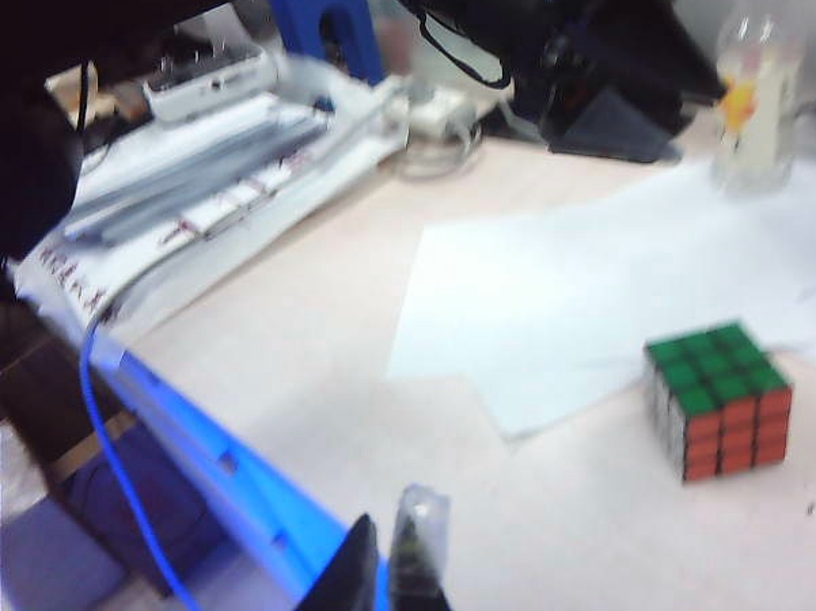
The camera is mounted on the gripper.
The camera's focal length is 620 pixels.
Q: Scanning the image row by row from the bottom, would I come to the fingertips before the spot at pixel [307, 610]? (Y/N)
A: N
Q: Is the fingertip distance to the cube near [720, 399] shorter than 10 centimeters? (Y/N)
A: N
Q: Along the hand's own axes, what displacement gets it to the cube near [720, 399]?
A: right by 14.9 centimeters, then down by 13.7 centimeters, then forward by 18.3 centimeters
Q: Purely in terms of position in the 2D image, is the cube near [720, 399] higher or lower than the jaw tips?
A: higher
